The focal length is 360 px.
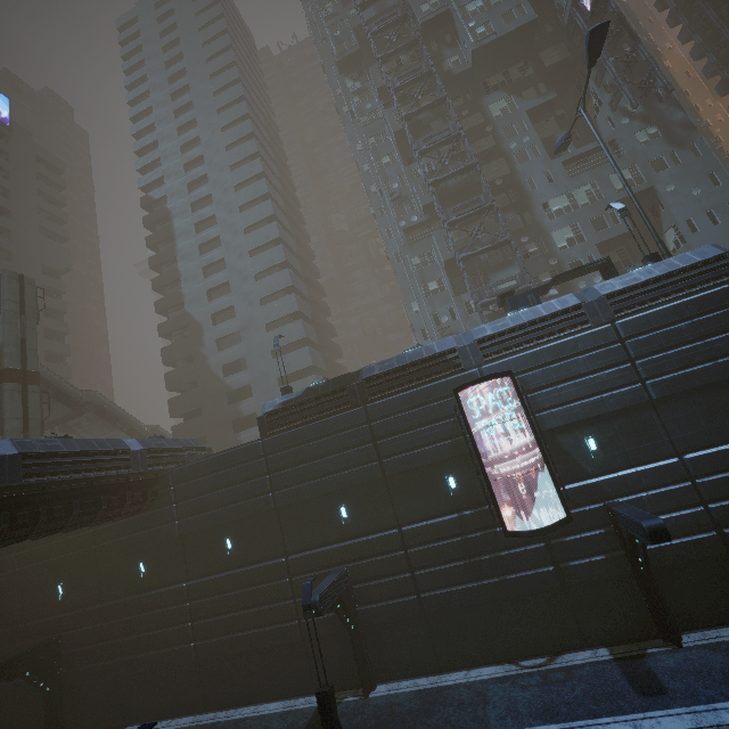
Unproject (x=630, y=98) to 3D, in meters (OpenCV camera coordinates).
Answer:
(21.65, -21.65, 29.67)

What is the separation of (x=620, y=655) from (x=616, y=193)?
32.8m

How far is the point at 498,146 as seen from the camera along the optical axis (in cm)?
3450

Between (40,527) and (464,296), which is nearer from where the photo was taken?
(40,527)

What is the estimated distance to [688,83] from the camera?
54.8 meters

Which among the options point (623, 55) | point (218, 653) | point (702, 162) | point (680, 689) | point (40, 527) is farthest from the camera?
point (623, 55)

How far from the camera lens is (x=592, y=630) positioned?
14.4 m

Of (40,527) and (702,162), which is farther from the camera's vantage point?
(702,162)

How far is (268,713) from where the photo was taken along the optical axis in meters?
16.3

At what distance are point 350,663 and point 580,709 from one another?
941 centimetres

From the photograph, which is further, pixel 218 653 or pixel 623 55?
pixel 623 55

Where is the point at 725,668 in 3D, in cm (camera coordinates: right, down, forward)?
(1142, 962, 1155)

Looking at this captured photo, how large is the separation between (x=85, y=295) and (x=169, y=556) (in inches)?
2913

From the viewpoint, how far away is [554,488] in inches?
598

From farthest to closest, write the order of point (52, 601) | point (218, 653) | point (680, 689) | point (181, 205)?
point (181, 205) → point (52, 601) → point (218, 653) → point (680, 689)

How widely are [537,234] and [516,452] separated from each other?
23.4m

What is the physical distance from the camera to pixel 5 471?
14.0 metres

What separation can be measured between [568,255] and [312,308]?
2586 centimetres

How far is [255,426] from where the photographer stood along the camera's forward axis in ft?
118

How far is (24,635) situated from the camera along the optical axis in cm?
2150

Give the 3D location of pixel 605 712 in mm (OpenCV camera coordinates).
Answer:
(7410, 10703, 11211)

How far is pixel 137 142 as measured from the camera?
48.5m

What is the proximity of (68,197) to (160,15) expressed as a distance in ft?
143
